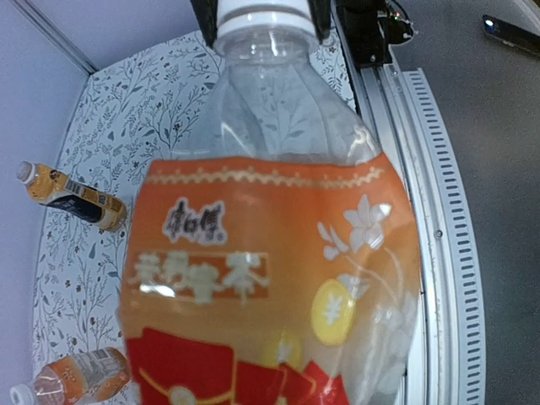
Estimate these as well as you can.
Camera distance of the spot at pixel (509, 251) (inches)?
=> 11.4 inches
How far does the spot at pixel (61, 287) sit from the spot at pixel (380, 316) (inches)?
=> 25.1 inches
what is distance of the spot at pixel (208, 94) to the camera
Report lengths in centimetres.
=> 51.9 centimetres
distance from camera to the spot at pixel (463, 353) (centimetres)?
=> 26.6 centimetres
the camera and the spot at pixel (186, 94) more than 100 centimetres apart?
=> nope
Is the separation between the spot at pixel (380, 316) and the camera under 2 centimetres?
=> nope
